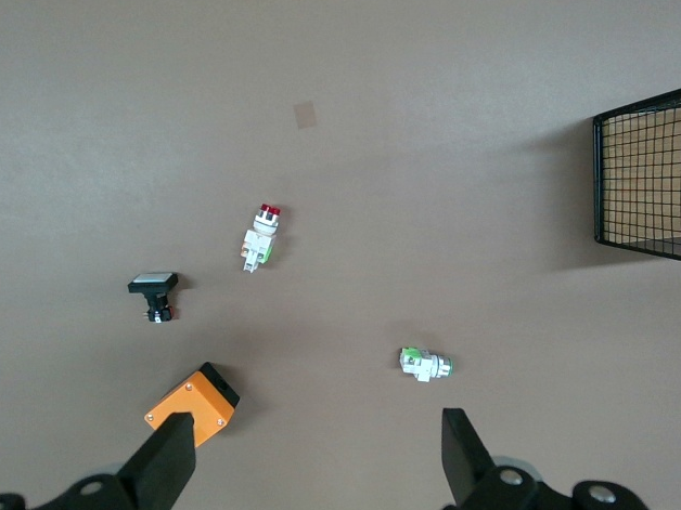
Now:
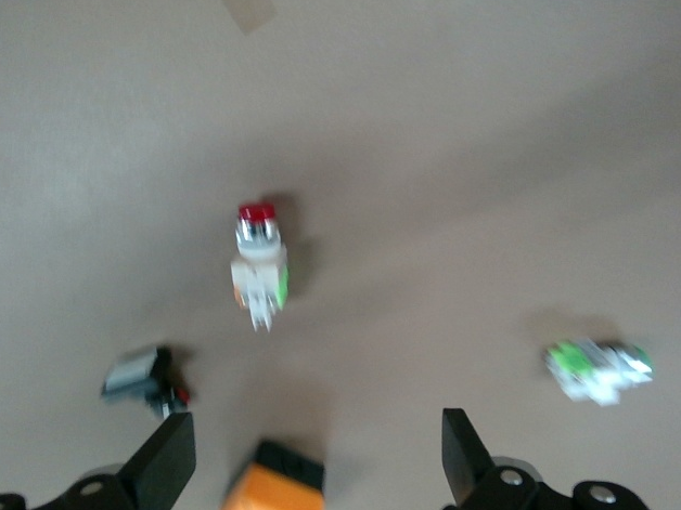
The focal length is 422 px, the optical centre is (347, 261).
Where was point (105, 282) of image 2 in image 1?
[164, 221]
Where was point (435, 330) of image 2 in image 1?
[341, 315]
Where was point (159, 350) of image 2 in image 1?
[173, 273]
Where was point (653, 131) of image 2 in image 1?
[471, 237]
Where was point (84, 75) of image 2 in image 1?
[214, 116]
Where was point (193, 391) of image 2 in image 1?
[178, 314]
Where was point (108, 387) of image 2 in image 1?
[135, 283]
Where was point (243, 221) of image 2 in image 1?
[262, 211]
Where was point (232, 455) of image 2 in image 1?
[180, 370]
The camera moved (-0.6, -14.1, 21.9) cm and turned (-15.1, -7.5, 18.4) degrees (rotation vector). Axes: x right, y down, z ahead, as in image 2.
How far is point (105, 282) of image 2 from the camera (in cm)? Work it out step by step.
In image 1: (164, 221)
Lens distortion: small
With the camera's turn undone = (164, 221) rotated by (15.1, 7.5, -18.4) degrees = (199, 163)
Shift in y = 163 - 282 = -119 px
Pixels from centre = 163 - 261 = -98 px
Depth = (focal length * move down - pixels from centre * move ahead) / shift = (422 * (-14.1) - (-98) * 21.9) / (-119) = (-5950.2 - (-2146.2)) / (-119) = -3804 / (-119) = 32.0 cm
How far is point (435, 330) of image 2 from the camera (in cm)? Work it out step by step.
In image 1: (341, 315)
Lens distortion: small
With the camera's turn undone = (341, 315) rotated by (15.1, 7.5, -18.4) degrees = (395, 195)
Shift in y = 195 - 330 = -135 px
Pixels from centre = 195 - 261 = -66 px
Depth = (focal length * move down - pixels from centre * move ahead) / shift = (422 * (-14.1) - (-66) * 21.9) / (-135) = (-5950.2 - (-1445.4)) / (-135) = -4504.8 / (-135) = 33.4 cm
